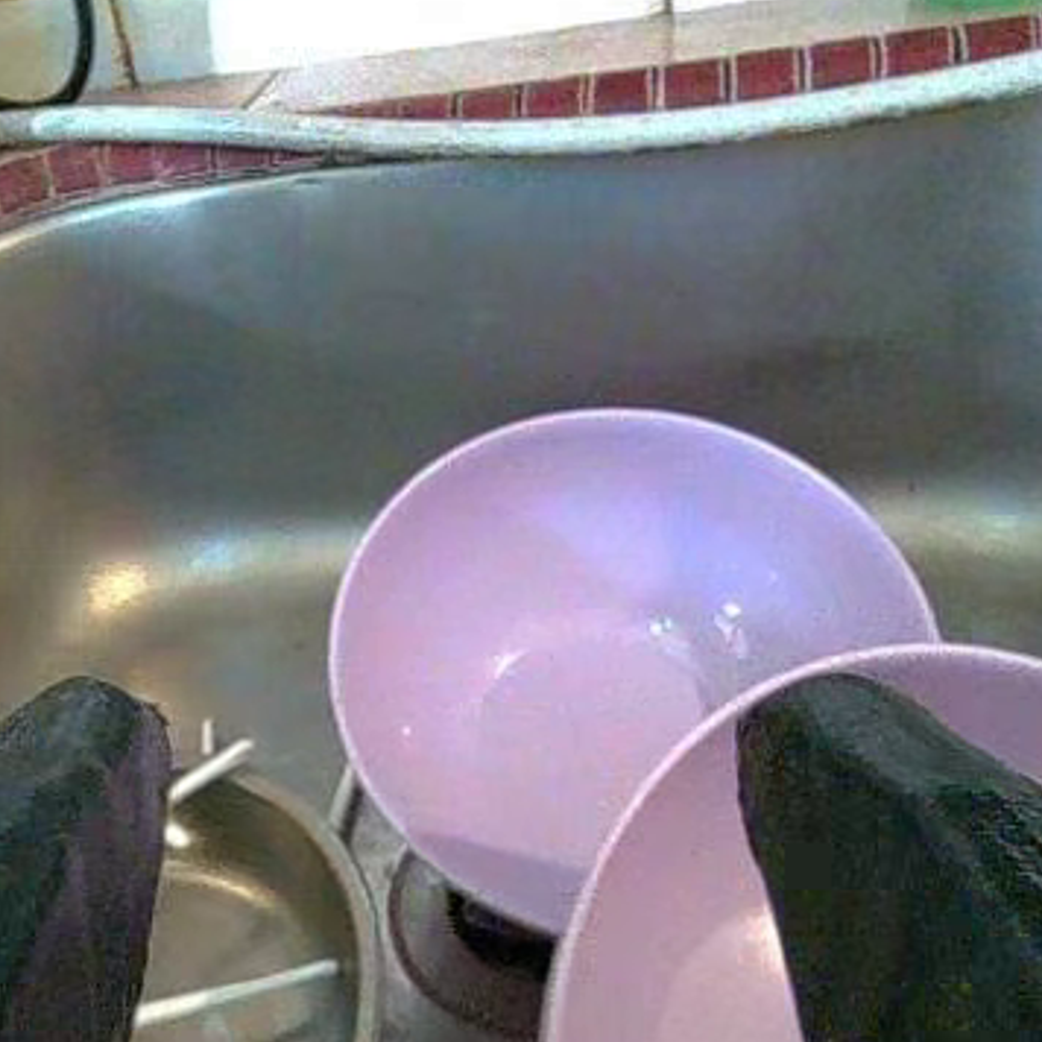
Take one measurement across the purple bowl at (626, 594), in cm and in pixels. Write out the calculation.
Real span ≈ 13.9 cm
Edges: (370, 795), (797, 461)
Span in the image = √((797 - 370)² + (795 - 461)²) = 542 px
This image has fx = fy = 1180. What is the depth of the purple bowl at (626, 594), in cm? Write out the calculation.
Distance = focal length · real span / span in the image = 1180 · 13.9 / 542 = 30.3 cm
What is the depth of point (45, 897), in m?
0.07
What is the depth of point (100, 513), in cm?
39.8
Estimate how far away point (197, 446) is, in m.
0.40
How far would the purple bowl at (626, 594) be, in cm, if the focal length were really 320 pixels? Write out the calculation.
Distance = focal length · real span / span in the image = 320 · 13.9 / 542 = 8.2 cm
